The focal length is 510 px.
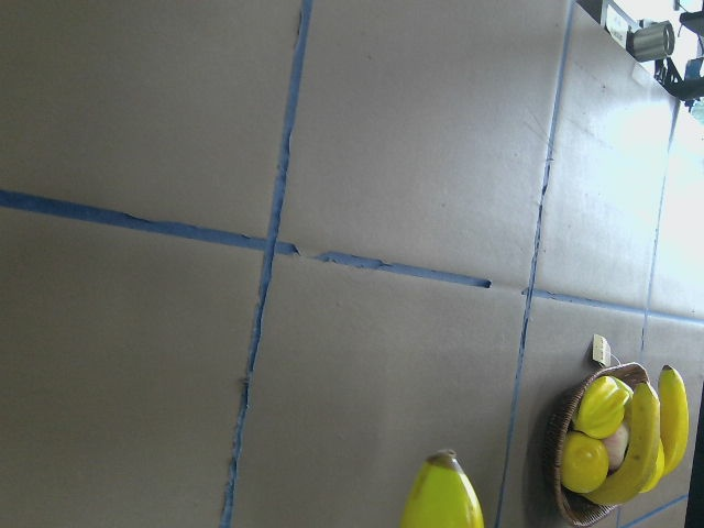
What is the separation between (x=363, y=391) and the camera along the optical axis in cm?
48.6

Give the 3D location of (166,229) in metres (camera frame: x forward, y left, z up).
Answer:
(0.355, 0.129, 0.026)

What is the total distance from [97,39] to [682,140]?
1.039 m

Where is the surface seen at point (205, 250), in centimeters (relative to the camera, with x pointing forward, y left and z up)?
(37.4, 10.8, 1.2)

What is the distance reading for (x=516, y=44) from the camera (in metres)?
0.609

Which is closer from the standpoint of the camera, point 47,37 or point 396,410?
point 47,37

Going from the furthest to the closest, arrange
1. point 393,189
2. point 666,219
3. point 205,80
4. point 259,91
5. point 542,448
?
point 666,219 > point 542,448 > point 393,189 > point 259,91 > point 205,80

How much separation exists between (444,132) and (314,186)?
0.181 meters

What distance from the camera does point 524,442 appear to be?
0.681m

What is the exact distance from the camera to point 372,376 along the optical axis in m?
0.492

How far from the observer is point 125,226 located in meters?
0.338

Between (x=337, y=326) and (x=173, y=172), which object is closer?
(x=173, y=172)

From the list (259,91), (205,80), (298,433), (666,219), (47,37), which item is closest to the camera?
(47,37)

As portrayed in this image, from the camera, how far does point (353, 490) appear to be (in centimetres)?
48.6

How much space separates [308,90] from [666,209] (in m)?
0.814

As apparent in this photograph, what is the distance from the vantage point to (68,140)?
31.3cm

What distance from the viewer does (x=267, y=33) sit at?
395 millimetres

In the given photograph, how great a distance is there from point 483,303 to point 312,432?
26.1cm

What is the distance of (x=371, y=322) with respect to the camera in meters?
0.486

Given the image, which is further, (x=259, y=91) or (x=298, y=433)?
(x=298, y=433)

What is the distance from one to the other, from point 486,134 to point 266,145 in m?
0.290

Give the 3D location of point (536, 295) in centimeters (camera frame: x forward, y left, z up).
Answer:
(67.4, -24.2, -3.7)

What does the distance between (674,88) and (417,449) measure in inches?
33.44
